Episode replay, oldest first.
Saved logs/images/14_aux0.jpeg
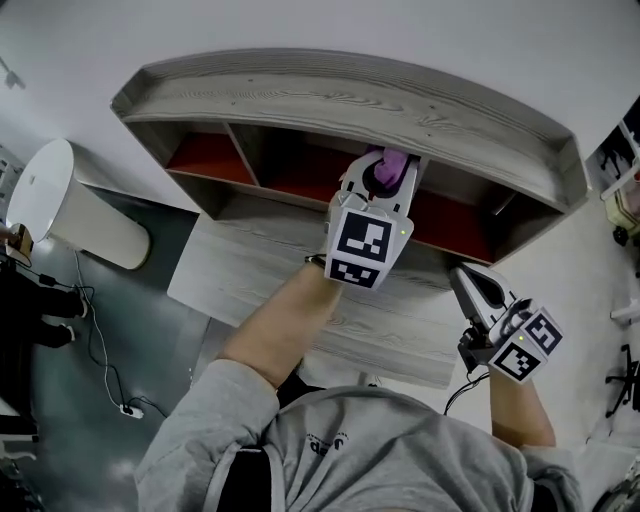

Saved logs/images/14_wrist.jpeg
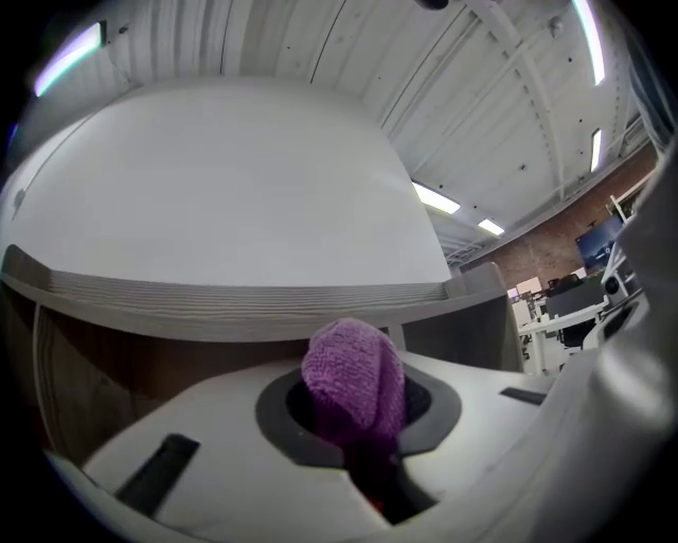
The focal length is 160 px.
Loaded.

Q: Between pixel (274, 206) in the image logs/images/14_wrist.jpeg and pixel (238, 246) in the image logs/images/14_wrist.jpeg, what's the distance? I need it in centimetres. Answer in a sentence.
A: It comes to 10.5 cm.
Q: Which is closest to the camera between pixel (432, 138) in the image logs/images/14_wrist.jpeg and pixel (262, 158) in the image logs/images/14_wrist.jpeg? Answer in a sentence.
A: Pixel (262, 158) in the image logs/images/14_wrist.jpeg is closest.
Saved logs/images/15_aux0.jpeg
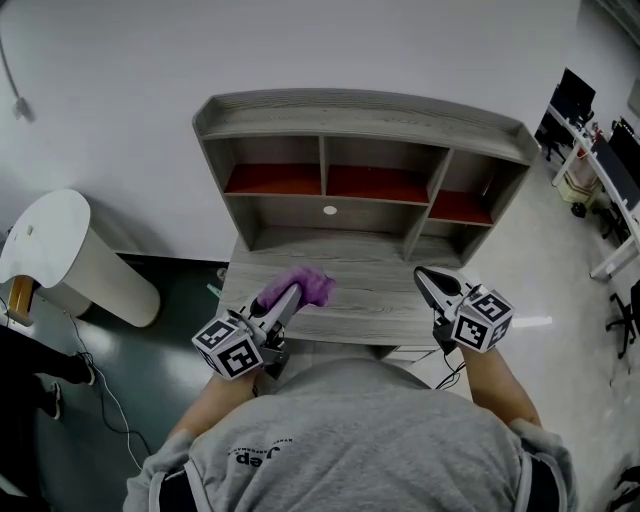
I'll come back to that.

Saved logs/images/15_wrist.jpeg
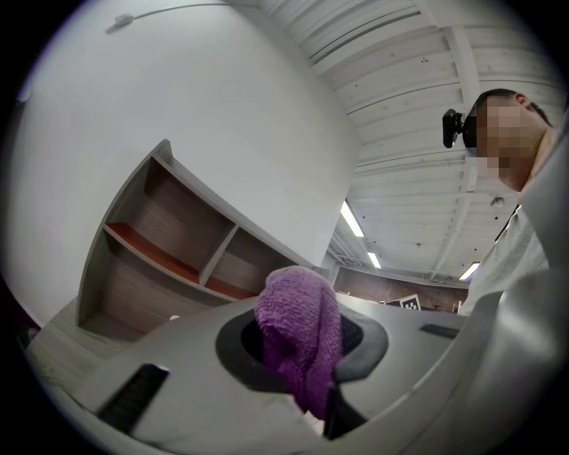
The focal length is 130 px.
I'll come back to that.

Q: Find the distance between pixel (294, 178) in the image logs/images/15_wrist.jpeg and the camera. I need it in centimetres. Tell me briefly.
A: Depth: 74.9 cm.
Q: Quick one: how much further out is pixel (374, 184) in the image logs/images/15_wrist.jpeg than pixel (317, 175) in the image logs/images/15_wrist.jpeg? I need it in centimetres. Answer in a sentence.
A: The gap is 94.5 cm.
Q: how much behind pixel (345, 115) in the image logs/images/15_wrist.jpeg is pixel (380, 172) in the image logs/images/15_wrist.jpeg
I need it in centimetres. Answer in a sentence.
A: Depth difference is 40.0 cm.
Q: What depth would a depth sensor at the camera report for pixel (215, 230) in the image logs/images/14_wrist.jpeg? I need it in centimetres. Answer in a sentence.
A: I'd say 21.1 cm.
